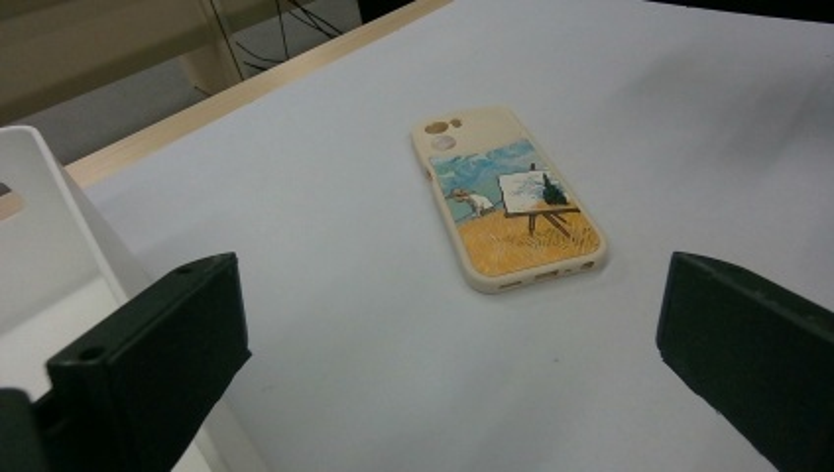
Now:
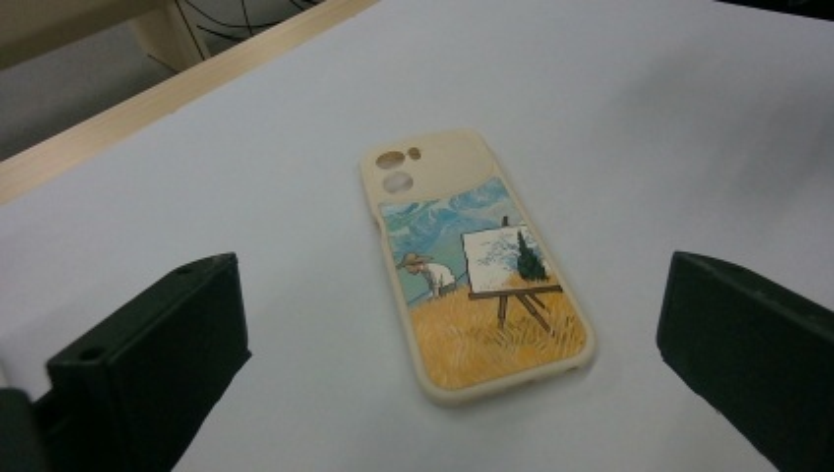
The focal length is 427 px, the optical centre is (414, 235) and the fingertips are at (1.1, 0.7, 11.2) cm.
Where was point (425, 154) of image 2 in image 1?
[465, 123]
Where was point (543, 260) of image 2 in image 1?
[564, 192]
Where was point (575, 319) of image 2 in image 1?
[590, 230]
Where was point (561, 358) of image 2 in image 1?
[580, 255]
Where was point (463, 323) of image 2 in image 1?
[500, 233]
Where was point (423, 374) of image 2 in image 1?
[470, 266]
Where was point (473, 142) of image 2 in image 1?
[504, 114]
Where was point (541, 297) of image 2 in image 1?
[563, 216]
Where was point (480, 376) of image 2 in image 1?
[516, 266]
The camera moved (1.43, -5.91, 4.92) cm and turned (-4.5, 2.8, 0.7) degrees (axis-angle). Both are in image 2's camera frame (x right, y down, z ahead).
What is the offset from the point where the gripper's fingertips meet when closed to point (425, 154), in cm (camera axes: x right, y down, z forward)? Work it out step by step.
Same point in image 1: (465, 123)
Lens distortion: small
Without the rotation = (465, 123) rotated by (4.5, -2.8, -0.7) degrees = (443, 86)
Disparity in y = 86 − 154 = -68 px
Pixels from centre = 86 − 235 = -149 px
Depth = (focal length × move down − pixels from centre × move ahead) ÷ disparity = (427 × (-5.91) − (-149) × 4.92) ÷ (-68) = (-2523.57 − (-733.08)) ÷ (-68) = -1790.49 ÷ (-68) = 26.3 cm
Right of the camera = (x − centre x) × depth ÷ focal length = (425 − 414) × 26.3 ÷ 427 = 0.7 cm
Down from the camera = (y − centre y) × depth ÷ focal length = (154 − 235) × 26.3 ÷ 427 = -5.0 cm
Offset = (right, down, depth) − fingertips = (0.7, -5.0, 26.3) − (1.1, 0.7, 11.2) = (-0.4, -5.7, 15.1) cm
Would closing now pinch that exact spot? no
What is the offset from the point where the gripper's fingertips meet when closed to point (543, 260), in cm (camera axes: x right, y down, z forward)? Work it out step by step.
Same point in image 1: (564, 192)
Lens distortion: small
Without the rotation = (564, 192) rotated by (4.5, -2.8, -0.7) degrees = (542, 157)
Disparity in y = 157 − 260 = -103 px
Pixels from centre = 157 − 235 = -78 px
Depth = (focal length × move down − pixels from centre × move ahead) ÷ disparity = (427 × (-5.91) − (-78) × 4.92) ÷ (-103) = (-2523.57 − (-383.76)) ÷ (-103) = -2139.81 ÷ (-103) = 20.8 cm
Right of the camera = (x − centre x) × depth ÷ focal length = (543 − 414) × 20.8 ÷ 427 = 6.3 cm
Down from the camera = (y − centre y) × depth ÷ focal length = (260 − 235) × 20.8 ÷ 427 = 1.2 cm
Offset = (right, down, depth) − fingertips = (6.3, 1.2, 20.8) − (1.1, 0.7, 11.2) = (5.2, 0.5, 9.6) cm
Would closing now pinch that exact spot? no
